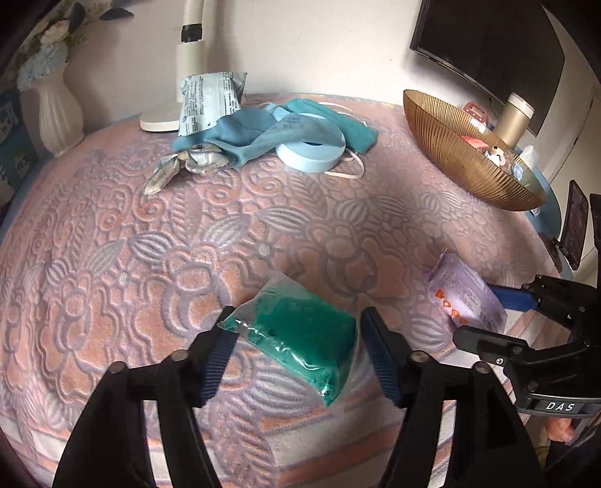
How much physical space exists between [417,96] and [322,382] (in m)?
0.405

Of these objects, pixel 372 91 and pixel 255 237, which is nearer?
pixel 255 237

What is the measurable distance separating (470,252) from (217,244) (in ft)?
0.725

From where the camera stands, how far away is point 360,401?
3.94 inches

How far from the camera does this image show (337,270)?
14.6cm

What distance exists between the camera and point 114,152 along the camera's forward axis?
0.632 feet

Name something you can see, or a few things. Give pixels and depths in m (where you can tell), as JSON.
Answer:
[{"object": "white vase", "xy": [60, 113]}, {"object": "pink patterned cloth", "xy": [150, 244], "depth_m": 0.137}, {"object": "purple packet", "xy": [466, 297], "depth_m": 0.125}, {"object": "green soft packet", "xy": [301, 338], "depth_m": 0.086}, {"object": "blue tape roll", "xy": [312, 154], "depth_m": 0.189}]

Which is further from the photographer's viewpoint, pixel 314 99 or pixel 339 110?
pixel 314 99

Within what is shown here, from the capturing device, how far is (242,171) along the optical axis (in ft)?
0.629

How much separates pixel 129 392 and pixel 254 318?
0.194 feet

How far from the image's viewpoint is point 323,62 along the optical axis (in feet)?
1.097

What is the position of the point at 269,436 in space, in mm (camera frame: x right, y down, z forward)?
(-14, 91, 85)

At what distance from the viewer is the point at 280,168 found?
199 millimetres

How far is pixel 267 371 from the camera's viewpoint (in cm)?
10.6

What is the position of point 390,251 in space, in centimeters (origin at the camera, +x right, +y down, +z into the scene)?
(6.9, 0.1, 16.2)

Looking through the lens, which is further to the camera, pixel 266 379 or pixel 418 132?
pixel 418 132

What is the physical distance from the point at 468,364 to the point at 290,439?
0.126 meters

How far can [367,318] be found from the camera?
10.2 cm
